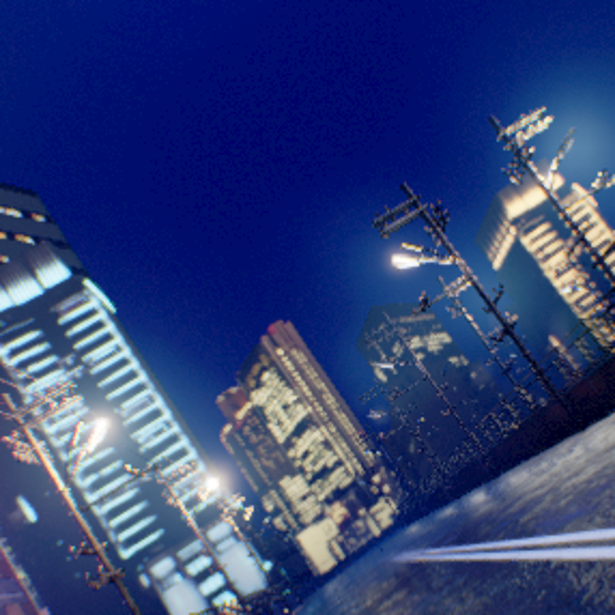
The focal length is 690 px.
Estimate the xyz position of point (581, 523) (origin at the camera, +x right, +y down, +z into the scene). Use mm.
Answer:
(2504, 1977, 5758)

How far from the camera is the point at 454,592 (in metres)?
6.97

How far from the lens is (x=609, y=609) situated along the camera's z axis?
3.10 m

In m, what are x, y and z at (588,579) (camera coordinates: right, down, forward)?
(1.75, 1.70, 3.88)

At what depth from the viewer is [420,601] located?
26.9 ft

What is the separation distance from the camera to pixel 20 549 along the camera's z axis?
274 ft

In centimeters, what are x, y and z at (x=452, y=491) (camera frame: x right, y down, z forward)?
(960, 1215, 4297)

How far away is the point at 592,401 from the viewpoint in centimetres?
1928

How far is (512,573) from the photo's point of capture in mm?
5763

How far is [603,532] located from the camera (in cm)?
483

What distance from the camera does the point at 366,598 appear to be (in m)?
14.5

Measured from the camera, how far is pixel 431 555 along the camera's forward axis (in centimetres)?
1373
